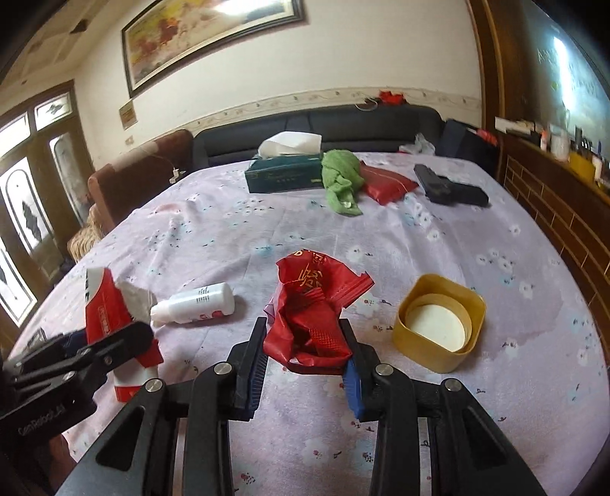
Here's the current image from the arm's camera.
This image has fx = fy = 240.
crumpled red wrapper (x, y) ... (311, 316)
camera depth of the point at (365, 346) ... 9.4 centimetres
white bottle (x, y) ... (198, 305)
